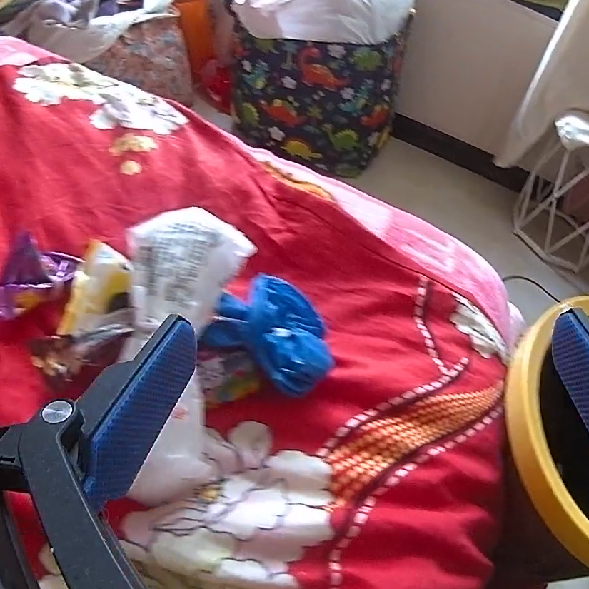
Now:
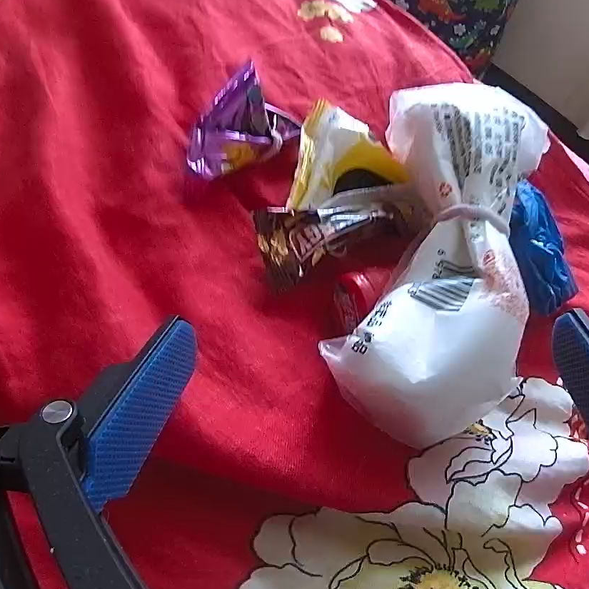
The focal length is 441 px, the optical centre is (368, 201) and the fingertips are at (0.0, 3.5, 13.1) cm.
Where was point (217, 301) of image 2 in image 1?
[16, 402]
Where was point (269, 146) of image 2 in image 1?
[51, 288]
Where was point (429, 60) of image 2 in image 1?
[219, 168]
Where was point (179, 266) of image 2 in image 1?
out of view
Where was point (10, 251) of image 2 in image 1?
out of view
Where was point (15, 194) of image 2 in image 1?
out of view
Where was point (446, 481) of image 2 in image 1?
[151, 530]
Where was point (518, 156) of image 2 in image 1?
[205, 270]
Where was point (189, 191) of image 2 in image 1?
[2, 328]
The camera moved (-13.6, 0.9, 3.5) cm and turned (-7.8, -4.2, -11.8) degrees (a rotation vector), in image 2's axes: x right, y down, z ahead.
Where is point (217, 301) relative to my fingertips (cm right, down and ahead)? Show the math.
Same point in image 1: (16, 402)
Lens distortion: too large to triangulate
Depth by eye ≈ 14.8 cm
Right of the camera ≈ -5.4 cm
Down from the camera ≈ 3.6 cm
From the fingertips = (right, down, depth) - fingertips = (-5.4, 3.6, 14.8) - (0.0, 3.5, 13.1) = (-5.4, 0.1, 1.7) cm
Between the fingers? no
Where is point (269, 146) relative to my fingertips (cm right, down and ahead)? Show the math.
Same point in image 1: (51, 288)
Lens distortion: too large to triangulate
Depth by eye ≈ 19.5 cm
Right of the camera = (x - centre x) * depth / focal length = (269 - 368) * 19.5 / 441 = -4.4 cm
Down from the camera = (y - centre y) * depth / focal length = (146 - 201) * 19.5 / 441 = -2.4 cm
From the fingertips = (right, down, depth) - fingertips = (-4.4, -2.4, 19.5) - (0.0, 3.5, 13.1) = (-4.4, -5.9, 6.4) cm
Between the fingers? no
